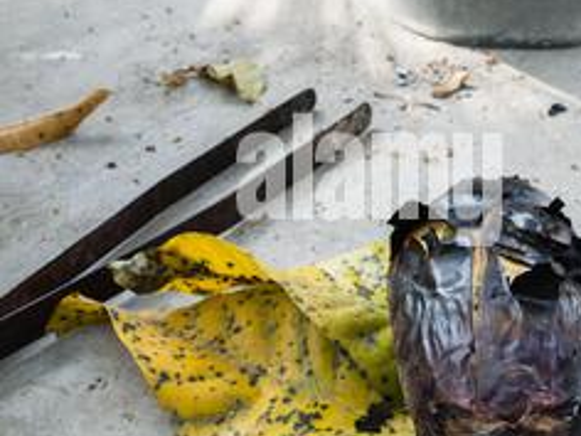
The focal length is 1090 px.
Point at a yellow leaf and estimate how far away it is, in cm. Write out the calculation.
Pixel: (262, 351)
Endpoints: (62, 304), (397, 392)
Span in pixels = √((397 - 62)² + (392 - 304)²) = 346 px
Physical span ≈ 14.1 cm
Distance = focal length × physical span / span in pixels = 1090 × 14.1 / 346 = 44.4 cm
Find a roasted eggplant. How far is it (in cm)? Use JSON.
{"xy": [503, 355], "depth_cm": 35.2}
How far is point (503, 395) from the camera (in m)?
0.346
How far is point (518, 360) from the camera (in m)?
0.350
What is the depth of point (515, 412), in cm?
34.4
